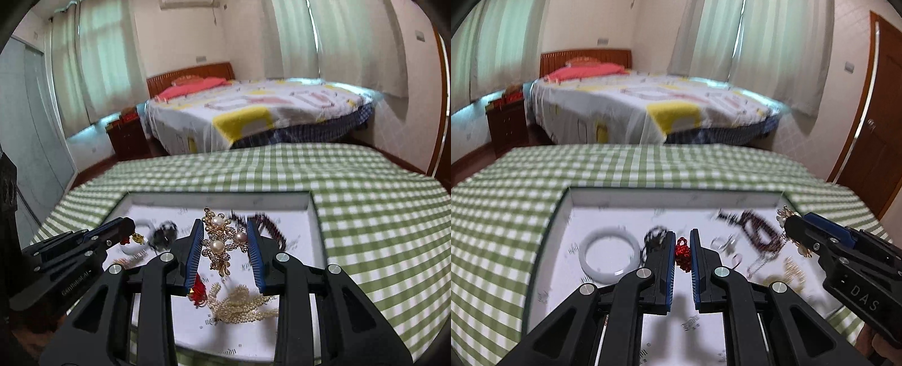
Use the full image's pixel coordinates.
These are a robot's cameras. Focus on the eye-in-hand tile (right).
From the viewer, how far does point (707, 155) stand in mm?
442

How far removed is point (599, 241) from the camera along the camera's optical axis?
192mm

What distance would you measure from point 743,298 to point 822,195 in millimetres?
449

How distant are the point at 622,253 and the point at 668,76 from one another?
2.097 meters

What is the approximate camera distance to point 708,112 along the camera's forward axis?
25.21 inches

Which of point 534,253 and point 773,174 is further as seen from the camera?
point 773,174

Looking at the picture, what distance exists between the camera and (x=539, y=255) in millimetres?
132

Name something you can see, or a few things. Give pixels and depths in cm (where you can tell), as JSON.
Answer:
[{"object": "dark beaded bracelet", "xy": [759, 232]}, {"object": "green checked tablecloth", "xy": [635, 166], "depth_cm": 33.8}, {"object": "white bangle", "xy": [609, 256]}, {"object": "small red beaded ornament", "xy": [682, 254], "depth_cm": 11.3}, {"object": "brooch", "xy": [786, 214], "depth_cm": 13.9}, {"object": "bed", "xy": [650, 109], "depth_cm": 46.6}]

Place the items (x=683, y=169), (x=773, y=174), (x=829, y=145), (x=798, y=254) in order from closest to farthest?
(x=798, y=254)
(x=683, y=169)
(x=773, y=174)
(x=829, y=145)

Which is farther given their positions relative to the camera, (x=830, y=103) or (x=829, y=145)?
(x=829, y=145)

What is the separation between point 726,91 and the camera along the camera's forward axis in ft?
4.141

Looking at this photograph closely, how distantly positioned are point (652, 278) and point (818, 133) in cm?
178.9

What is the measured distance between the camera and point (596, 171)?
311 millimetres

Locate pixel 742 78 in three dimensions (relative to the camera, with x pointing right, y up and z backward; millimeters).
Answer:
(597, 976, -1449)

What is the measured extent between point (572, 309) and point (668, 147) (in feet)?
1.409

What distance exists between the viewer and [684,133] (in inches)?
22.84

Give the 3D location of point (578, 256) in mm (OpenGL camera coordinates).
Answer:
(-109, -80, -172)

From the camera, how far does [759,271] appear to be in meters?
0.184
